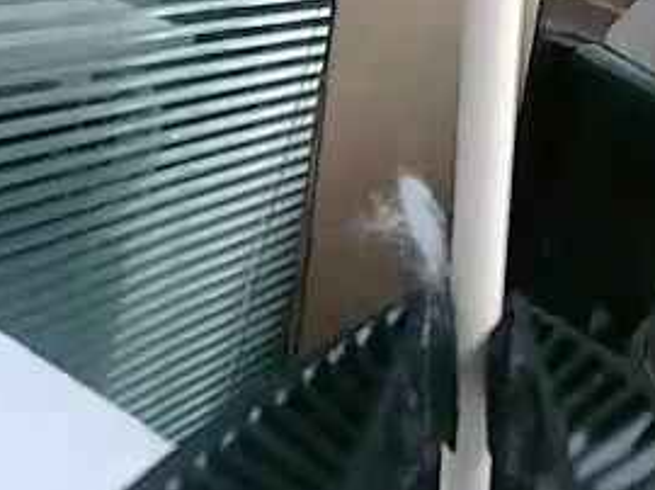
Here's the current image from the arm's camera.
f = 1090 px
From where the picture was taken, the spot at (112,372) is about 123.0 centimetres away.
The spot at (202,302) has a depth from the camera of 128.9 centimetres.
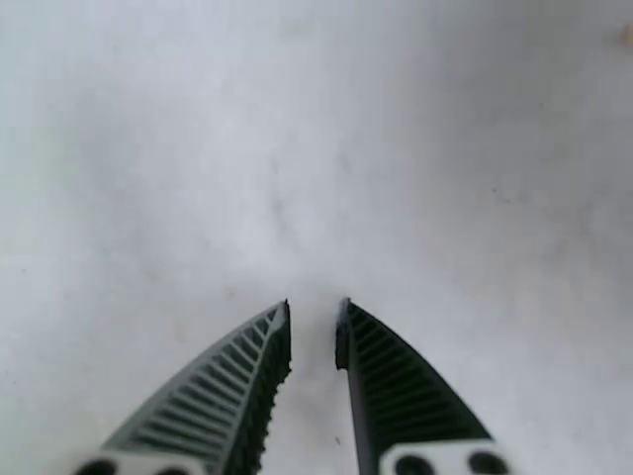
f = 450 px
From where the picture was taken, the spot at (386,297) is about 13.1 centimetres away.
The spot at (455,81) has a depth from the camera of 12.5 centimetres.
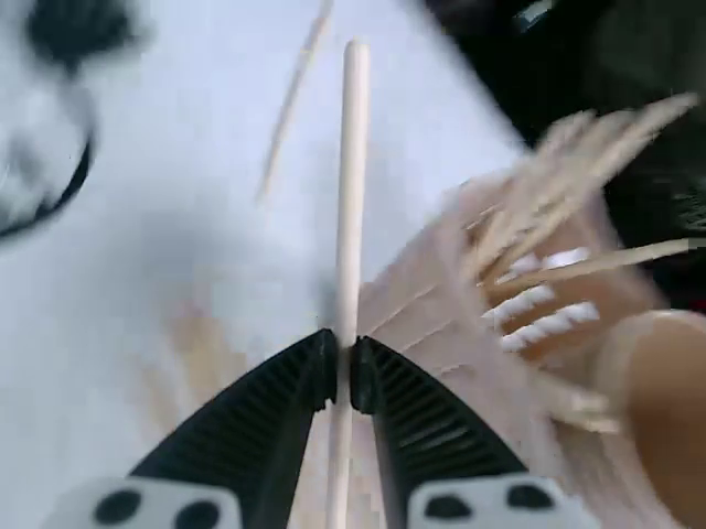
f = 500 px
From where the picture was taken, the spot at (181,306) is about 28.1 centimetres away.
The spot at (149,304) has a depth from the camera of 27.5 centimetres.
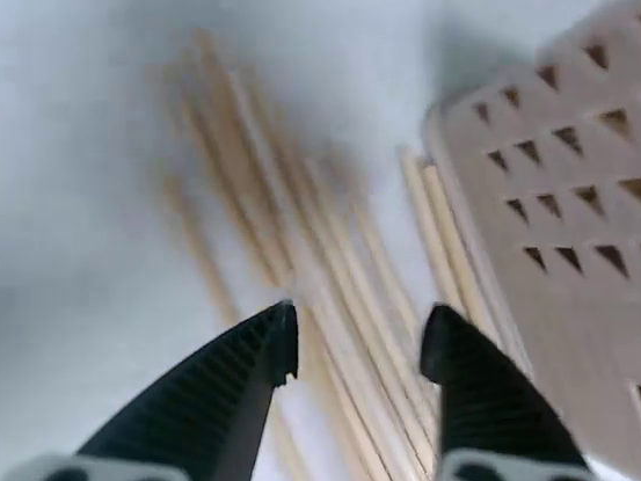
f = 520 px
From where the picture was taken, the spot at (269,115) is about 18.2 centimetres away.
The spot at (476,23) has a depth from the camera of 19.9 centimetres.
